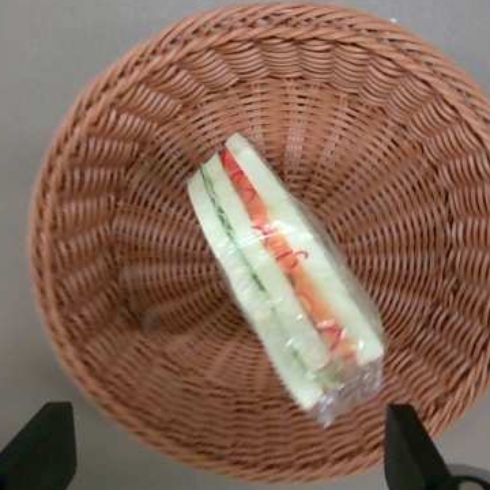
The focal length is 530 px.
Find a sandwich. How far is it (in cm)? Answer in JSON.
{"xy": [283, 276], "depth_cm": 26.2}
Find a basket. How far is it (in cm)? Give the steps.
Pixel: (106, 181)
Opposite edges: (285, 4), (285, 481)
Size in the image = 481 - 4 = 477 px
Real size ≈ 28.7 cm
Depth = focal length * real size / size in the image = 530 * 28.7 / 477 = 31.9 cm
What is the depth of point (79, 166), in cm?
29.4
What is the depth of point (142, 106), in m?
0.295
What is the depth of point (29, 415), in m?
0.397
